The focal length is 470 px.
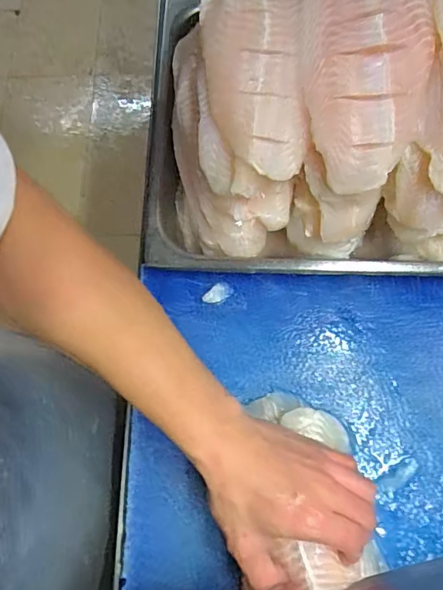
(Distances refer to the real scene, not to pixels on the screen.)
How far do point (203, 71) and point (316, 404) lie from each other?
31.3cm

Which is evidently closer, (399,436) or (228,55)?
(228,55)

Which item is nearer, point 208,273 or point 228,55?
point 228,55

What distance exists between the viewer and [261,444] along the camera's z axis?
34.6 cm

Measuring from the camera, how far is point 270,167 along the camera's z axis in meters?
0.38

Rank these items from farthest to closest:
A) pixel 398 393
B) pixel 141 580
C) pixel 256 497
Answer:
1. pixel 398 393
2. pixel 141 580
3. pixel 256 497

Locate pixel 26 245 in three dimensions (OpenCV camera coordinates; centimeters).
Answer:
(-11.7, -3.0, 28.7)

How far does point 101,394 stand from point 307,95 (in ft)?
1.16

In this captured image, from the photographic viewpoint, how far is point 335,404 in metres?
0.43

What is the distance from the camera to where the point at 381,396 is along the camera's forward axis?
1.425ft

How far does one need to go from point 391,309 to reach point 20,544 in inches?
14.42

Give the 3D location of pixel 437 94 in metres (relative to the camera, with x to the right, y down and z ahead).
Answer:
(0.168, -0.156, 0.352)

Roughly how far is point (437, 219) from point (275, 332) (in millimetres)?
181

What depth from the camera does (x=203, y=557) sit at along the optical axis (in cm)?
39.7

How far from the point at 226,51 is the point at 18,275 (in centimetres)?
23.4

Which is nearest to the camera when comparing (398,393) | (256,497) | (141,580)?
(256,497)

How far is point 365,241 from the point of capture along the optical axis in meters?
0.49

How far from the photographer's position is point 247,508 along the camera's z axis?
1.100ft

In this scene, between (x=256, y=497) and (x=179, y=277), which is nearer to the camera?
(x=256, y=497)

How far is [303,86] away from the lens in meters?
0.36

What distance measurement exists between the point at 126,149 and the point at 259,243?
45.61 inches

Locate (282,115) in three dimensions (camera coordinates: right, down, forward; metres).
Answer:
(0.049, -0.144, 0.368)

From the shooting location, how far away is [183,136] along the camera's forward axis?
1.471 feet
